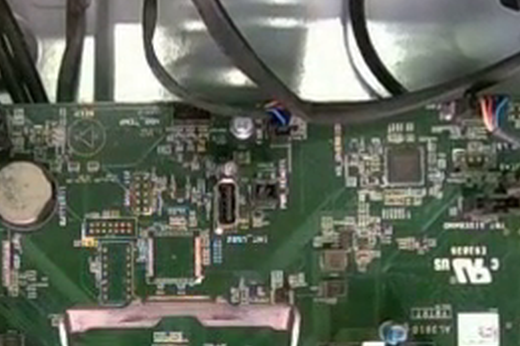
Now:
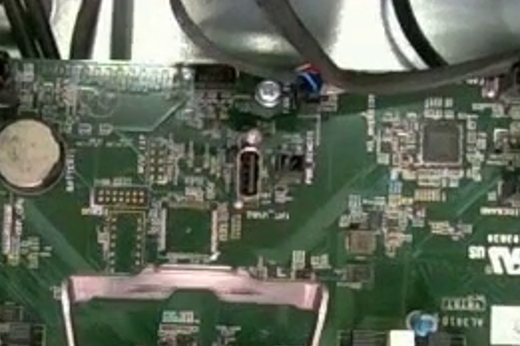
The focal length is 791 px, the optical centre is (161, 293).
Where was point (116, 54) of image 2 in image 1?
[100, 94]
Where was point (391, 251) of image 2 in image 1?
[362, 267]
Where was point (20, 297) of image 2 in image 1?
[22, 325]
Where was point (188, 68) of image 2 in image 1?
[167, 106]
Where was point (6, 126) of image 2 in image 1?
[1, 168]
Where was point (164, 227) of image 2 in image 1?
[151, 255]
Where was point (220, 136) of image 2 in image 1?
[199, 167]
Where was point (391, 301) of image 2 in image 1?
[364, 313]
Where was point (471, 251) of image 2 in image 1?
[436, 264]
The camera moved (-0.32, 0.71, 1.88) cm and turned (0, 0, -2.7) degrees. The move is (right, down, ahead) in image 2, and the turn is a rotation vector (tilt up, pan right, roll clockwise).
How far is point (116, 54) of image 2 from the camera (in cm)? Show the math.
In image 1: (100, 94)
Lens distortion: small
Without the rotation = (100, 94) rotated by (0, 0, 2.7) degrees = (109, 91)
Parallax in y = 91 - 54 = 37 px
Pixels from centre = 91 - 293 = -202 px
Depth = (focal length * move down - pixels from centre * move ahead) / parallax = (791 * 0.71 - (-202) * 1.88) / 37 = (561.61 - (-379.76)) / 37 = 941.37 / 37 = 25.4 cm
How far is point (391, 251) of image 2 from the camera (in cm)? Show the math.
In image 1: (362, 267)
Lens distortion: small
Without the rotation = (362, 267) rotated by (0, 0, 2.7) degrees = (363, 276)
Parallax in x = 363 - 391 = -28 px
Pixels from centre = 363 - 161 = 202 px
Depth = (focal length * move right - pixels from centre * move ahead) / parallax = (791 * (-0.32) - 202 * 1.88) / (-28) = (-253.12 - 379.76) / (-28) = -632.88 / (-28) = 22.6 cm
